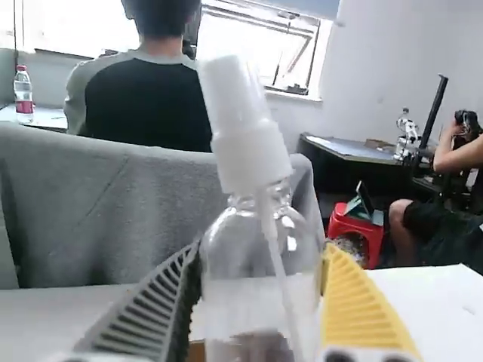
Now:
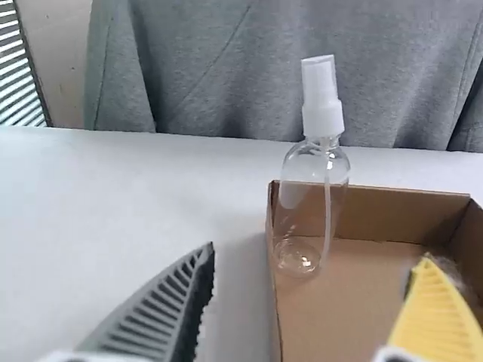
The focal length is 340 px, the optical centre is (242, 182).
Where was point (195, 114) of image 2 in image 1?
[59, 266]
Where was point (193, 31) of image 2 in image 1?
[60, 201]
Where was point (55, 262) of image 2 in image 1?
out of view
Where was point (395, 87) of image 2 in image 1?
hidden
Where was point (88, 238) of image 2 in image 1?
out of view
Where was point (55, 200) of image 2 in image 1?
out of view
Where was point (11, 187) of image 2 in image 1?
out of view
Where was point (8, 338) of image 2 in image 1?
out of view
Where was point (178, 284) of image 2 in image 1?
on the gripper
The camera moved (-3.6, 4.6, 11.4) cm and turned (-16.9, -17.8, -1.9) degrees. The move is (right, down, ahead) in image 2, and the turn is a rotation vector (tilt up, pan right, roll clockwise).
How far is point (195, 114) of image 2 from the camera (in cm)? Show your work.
In image 1: (59, 266)
Lens distortion: small
Without the rotation = (59, 266) rotated by (16.9, 17.8, 1.9) degrees = (181, 156)
Shift in y = 156 - 114 = 42 px
Pixels from centre = 156 - 182 = -26 px
Depth = (focal length * move down - pixels from centre * move ahead) / shift = (340 * 4.6 - (-26) * 11.4) / 42 = (1564 - (-296.4)) / 42 = 1860.4 / 42 = 44.3 cm
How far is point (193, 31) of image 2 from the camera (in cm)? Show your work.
In image 1: (60, 201)
Lens distortion: small
Without the rotation = (60, 201) rotated by (16.9, 17.8, 1.9) degrees = (178, 98)
Shift in y = 98 - 31 = 67 px
Pixels from centre = 98 - 182 = -84 px
Depth = (focal length * move down - pixels from centre * move ahead) / shift = (340 * 4.6 - (-84) * 11.4) / 67 = (1564 - (-957.6)) / 67 = 2521.6 / 67 = 37.6 cm
